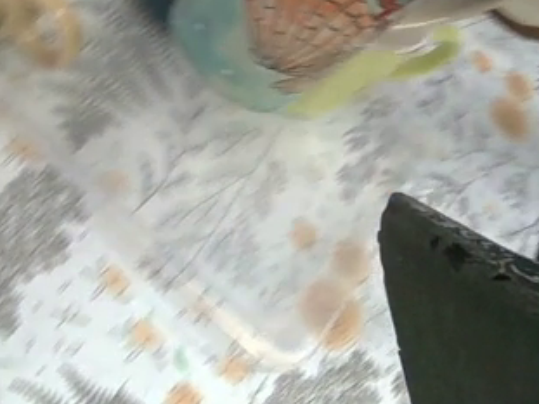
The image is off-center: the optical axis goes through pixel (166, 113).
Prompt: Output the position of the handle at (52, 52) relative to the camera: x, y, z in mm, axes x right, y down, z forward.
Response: (-66, -35, 433)

